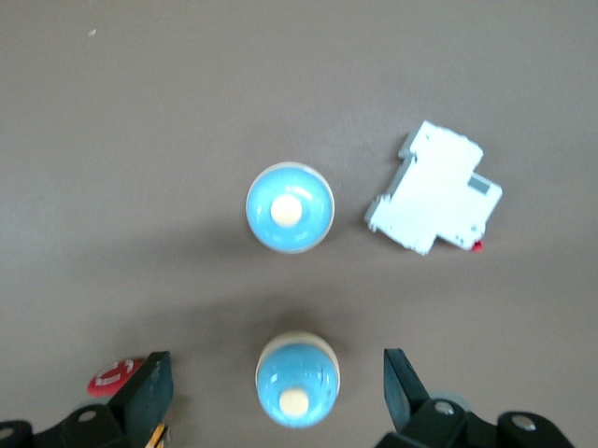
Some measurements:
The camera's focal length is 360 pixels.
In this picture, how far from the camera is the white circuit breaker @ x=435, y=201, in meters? That's 0.230 meters.
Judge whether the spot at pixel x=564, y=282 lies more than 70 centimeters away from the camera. No.
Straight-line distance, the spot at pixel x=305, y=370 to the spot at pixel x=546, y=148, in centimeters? Somewhere around 23.1 centimeters.
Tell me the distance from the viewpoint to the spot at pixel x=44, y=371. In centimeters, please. The spot at pixel x=44, y=371 sits about 28.7 centimeters away.
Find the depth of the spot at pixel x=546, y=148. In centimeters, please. Depth: 25.6 centimeters.
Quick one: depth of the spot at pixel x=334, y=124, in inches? 10.3 inches from the camera.
